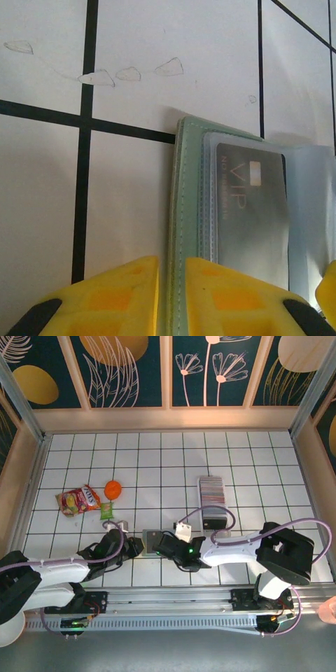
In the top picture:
Question: Is the pointing axis of your fingers within 2.9 cm of the card holder near (178, 211)? Return a boolean.
Answer: true

Question: How far forward until the jaws are level with the card holder near (178, 211)? Report lengths in centimeters.
Answer: 1.4 cm

